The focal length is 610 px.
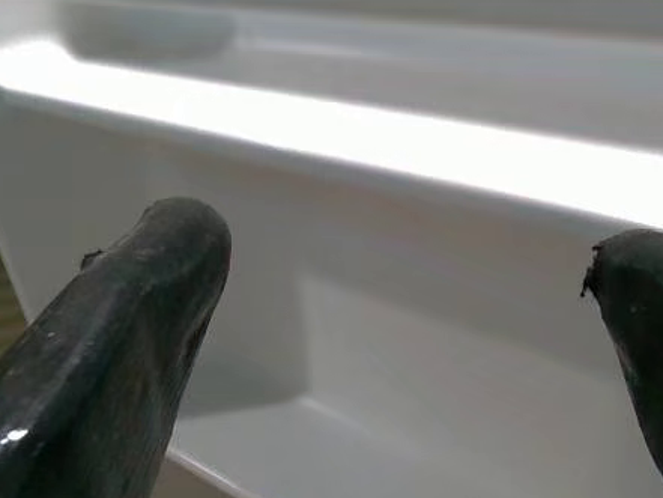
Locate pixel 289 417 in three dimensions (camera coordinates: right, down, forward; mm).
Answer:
(-23, 91, 331)

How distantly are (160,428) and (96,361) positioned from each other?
22mm

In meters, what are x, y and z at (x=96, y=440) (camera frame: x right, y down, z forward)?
(-0.024, 0.019, 0.063)

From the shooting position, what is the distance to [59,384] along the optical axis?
2.32 inches

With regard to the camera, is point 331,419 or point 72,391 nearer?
point 72,391

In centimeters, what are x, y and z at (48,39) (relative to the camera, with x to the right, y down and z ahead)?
(-11.6, -8.6, 24.7)

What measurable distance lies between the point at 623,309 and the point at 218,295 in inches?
2.51

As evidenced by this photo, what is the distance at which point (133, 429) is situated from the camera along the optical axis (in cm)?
7.1

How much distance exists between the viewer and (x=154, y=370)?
0.075 m

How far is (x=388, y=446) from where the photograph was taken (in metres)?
0.302

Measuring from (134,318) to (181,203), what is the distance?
0.036m

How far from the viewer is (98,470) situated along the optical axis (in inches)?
2.54

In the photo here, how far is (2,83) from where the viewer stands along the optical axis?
238 millimetres

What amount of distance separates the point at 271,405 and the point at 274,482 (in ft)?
0.141

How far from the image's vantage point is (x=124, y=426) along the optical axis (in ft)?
0.224

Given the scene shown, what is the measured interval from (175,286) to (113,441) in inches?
0.77

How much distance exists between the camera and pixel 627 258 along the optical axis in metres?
0.089

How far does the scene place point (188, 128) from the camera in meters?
0.187
